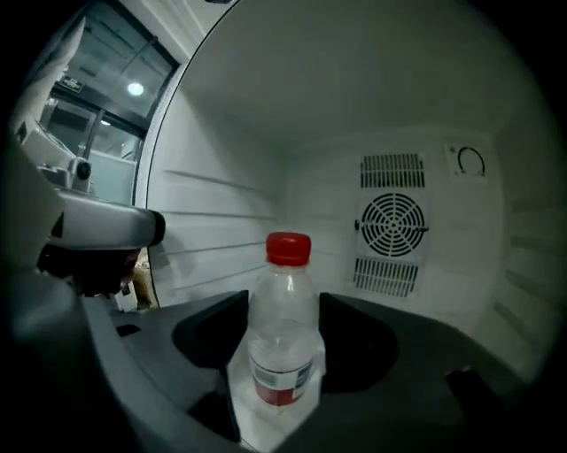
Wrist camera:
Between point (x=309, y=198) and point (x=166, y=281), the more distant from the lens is point (x=309, y=198).
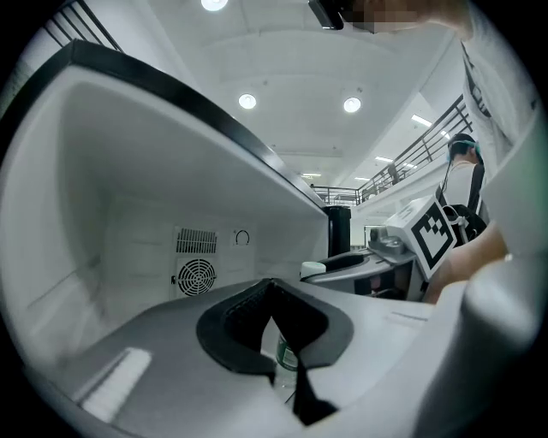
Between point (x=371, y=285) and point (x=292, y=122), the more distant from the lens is point (x=292, y=122).
